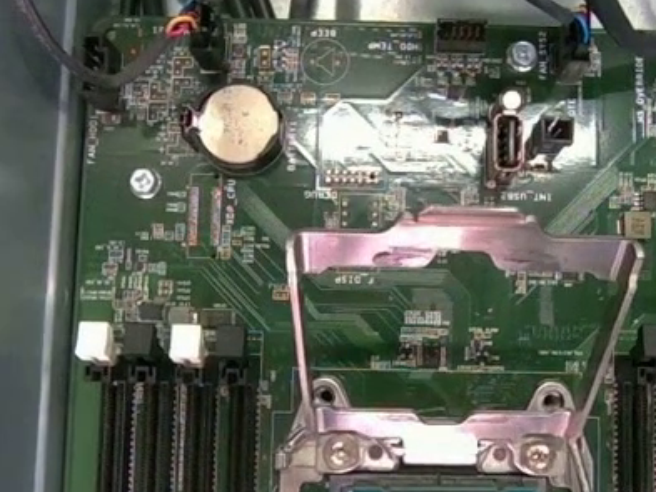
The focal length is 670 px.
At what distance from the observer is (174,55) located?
0.18 m

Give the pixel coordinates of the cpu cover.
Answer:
[464,246]

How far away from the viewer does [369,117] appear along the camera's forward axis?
171mm

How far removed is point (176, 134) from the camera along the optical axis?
17.4 cm

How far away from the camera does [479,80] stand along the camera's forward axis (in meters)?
0.17

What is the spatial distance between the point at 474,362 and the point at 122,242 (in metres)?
0.09

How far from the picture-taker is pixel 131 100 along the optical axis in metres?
0.18

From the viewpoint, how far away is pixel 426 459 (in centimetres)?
15.0

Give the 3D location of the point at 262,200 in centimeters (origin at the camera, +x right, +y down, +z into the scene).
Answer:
(-1.6, -1.1, 17.0)

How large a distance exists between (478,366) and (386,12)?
0.10m

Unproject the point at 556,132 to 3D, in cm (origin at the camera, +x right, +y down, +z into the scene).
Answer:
(5.5, -2.8, 15.9)

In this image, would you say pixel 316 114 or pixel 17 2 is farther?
pixel 316 114

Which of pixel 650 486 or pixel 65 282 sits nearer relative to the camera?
pixel 650 486

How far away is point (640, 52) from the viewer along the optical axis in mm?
155

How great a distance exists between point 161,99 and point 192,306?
0.05 meters

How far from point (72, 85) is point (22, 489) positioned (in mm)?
97

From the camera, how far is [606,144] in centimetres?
16.5
